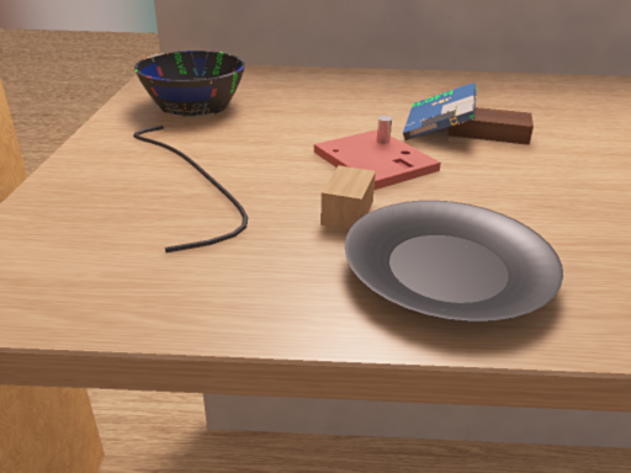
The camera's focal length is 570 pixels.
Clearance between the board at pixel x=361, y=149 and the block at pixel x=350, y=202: 1.9 cm
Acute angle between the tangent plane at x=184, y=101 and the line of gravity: 28°
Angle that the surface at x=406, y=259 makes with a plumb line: 90°
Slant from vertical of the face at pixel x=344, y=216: 0°
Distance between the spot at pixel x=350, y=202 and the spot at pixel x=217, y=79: 25.9 cm
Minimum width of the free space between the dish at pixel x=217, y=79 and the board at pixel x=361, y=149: 13.3 cm
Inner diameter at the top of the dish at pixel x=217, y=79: 11.6 cm
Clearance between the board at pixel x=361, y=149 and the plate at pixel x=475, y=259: 5.3 cm
